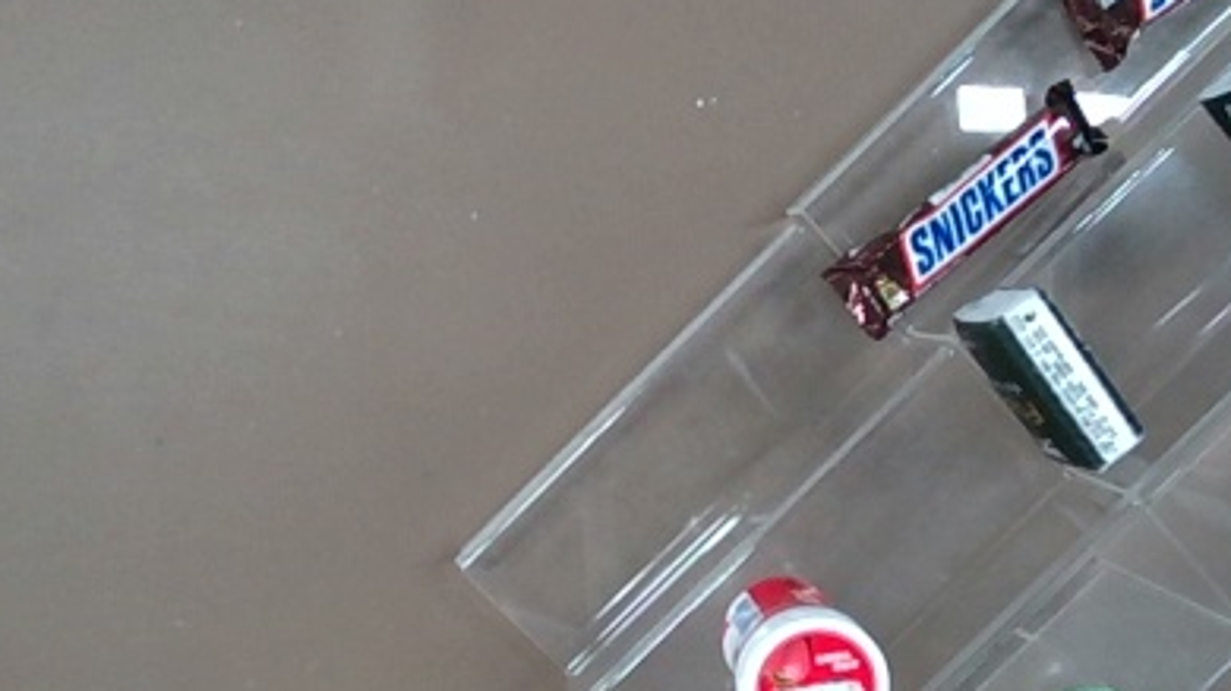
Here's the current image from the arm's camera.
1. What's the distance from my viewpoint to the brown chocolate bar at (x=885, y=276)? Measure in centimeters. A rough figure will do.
51 cm
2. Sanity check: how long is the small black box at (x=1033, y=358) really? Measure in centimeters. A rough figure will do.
8 cm
